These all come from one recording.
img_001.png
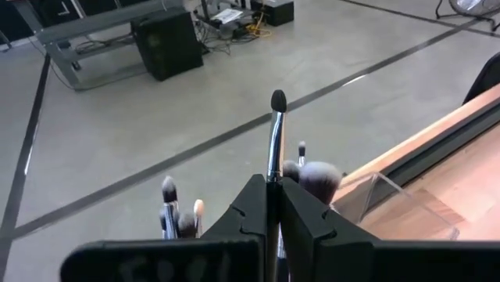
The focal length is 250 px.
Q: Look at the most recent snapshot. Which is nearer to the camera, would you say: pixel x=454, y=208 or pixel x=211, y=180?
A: pixel x=454, y=208
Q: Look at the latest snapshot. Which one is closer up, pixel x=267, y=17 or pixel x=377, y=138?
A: pixel x=377, y=138
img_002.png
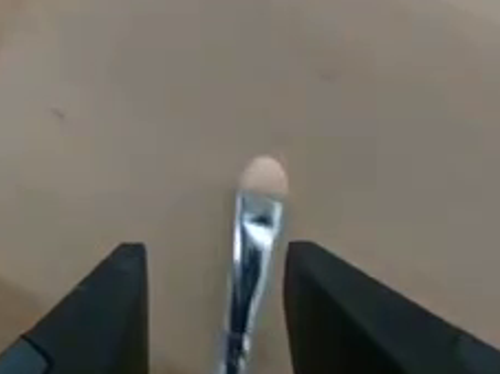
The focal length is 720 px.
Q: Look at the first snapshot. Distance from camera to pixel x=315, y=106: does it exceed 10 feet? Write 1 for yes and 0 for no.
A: 0
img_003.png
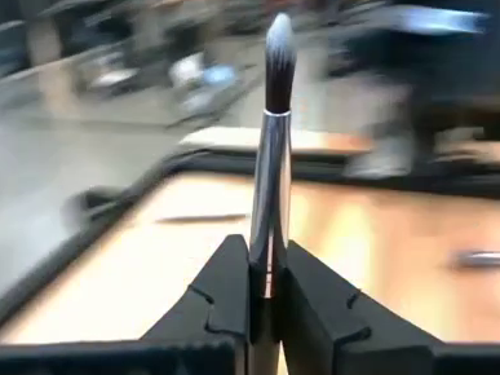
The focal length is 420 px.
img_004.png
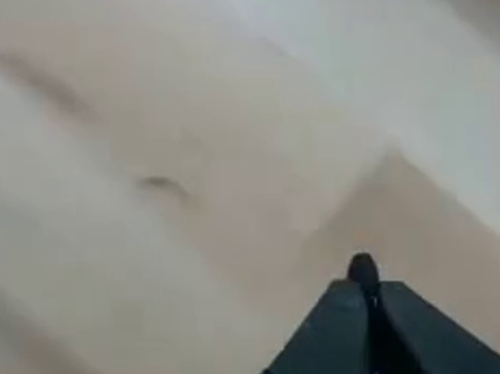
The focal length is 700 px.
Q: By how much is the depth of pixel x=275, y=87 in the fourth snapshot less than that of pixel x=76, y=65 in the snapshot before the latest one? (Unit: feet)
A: 13.5 feet
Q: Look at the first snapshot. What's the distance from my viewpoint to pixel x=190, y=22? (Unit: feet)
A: 6.8 feet
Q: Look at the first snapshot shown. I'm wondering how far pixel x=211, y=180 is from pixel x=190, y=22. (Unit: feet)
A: 4.7 feet
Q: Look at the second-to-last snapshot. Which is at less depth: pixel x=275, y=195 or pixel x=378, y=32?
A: pixel x=275, y=195
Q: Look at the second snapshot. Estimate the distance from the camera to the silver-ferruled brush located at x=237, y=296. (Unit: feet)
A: 0.4 feet
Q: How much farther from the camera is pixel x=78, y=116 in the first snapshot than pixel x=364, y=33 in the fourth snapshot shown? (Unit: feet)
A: 6.0 feet
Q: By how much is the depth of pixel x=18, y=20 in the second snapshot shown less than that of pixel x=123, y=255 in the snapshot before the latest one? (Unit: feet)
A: 1.2 feet
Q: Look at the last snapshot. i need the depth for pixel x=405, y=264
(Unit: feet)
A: 0.5 feet
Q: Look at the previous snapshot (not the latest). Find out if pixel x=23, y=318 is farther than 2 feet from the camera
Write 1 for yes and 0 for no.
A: 0
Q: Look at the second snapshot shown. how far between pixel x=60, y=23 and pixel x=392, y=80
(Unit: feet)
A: 0.2 feet
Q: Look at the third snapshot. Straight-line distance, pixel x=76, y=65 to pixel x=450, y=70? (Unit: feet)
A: 15.3 feet
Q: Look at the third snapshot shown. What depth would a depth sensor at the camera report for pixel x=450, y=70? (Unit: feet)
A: 0.6 feet
